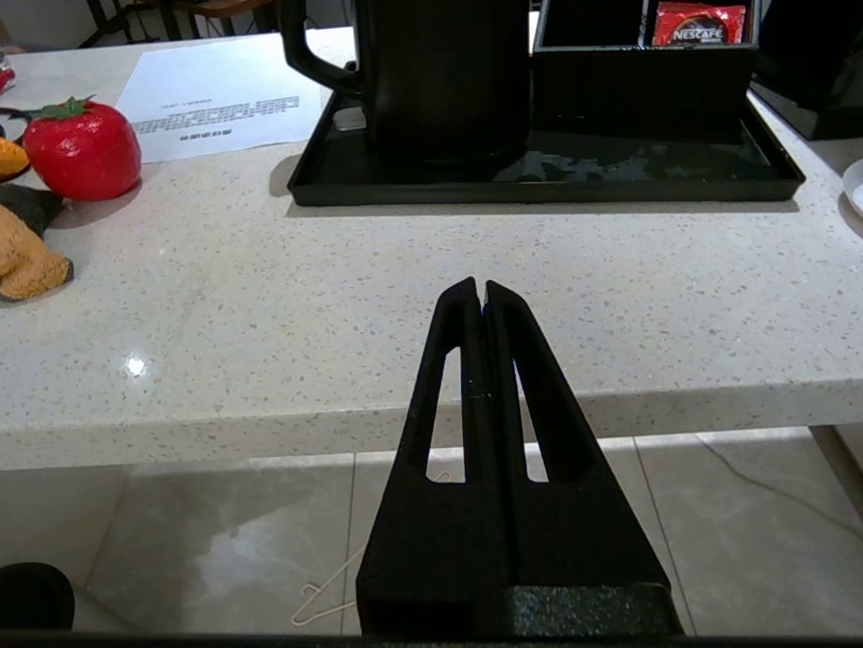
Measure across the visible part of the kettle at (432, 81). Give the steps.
Physical size: about 16.1 cm
Opposite edges: (316, 81), (529, 81)
Apparent size = 529 - 316 = 213 px
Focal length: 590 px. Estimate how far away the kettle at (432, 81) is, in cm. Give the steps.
Distance from the camera = focal length * physical size / apparent size = 590 * 16.1 / 213 = 44.6 cm
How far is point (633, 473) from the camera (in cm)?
117.3
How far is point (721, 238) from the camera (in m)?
0.372
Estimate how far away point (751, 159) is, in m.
0.429
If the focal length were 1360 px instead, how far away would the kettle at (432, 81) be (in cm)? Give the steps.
Distance from the camera = focal length * physical size / apparent size = 1360 * 16.1 / 213 = 102.8 cm
